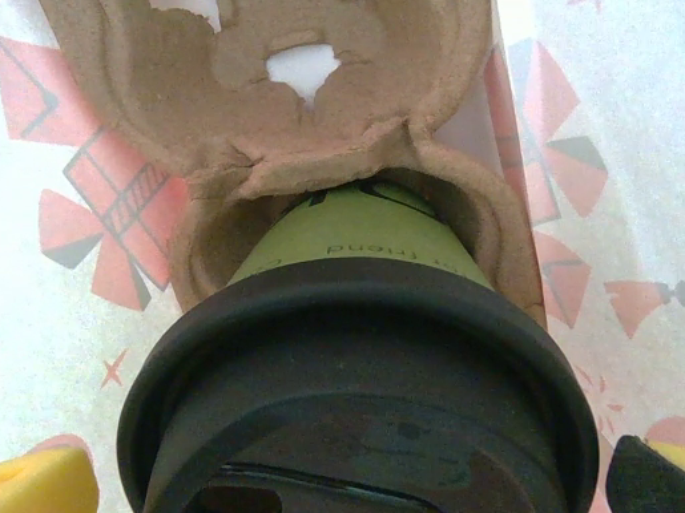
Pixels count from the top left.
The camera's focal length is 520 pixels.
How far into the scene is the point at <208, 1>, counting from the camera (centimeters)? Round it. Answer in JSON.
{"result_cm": 17}

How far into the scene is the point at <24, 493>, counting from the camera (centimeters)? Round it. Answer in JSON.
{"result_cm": 7}

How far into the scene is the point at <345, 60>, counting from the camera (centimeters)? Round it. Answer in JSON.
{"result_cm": 18}

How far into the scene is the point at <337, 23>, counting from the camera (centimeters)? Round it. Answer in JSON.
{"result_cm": 17}

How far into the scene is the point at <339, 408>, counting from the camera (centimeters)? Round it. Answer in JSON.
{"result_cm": 8}

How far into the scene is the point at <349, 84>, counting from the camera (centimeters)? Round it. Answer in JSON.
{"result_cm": 18}

